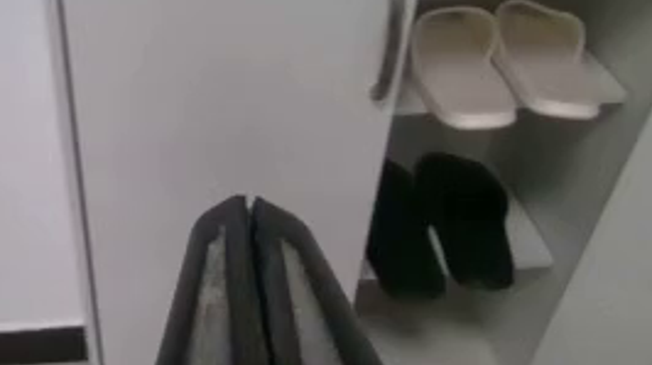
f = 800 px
Between the surface at (x=540, y=214) and the closed door located at (x=224, y=153), the one closer to the camera is the closed door located at (x=224, y=153).
Between the surface at (x=89, y=167) and the surface at (x=462, y=322), the one closer to the camera is the surface at (x=89, y=167).
Between the surface at (x=258, y=158) and the surface at (x=609, y=192), the one closer to the camera is the surface at (x=258, y=158).
The vector from the surface at (x=462, y=322) to the closed door located at (x=224, y=153) has a length of 652 mm.
The direct distance between the surface at (x=540, y=214) and the surface at (x=538, y=42) works out to 248 mm.
In this image, the depth of the surface at (x=538, y=42) is roughly 867 mm.
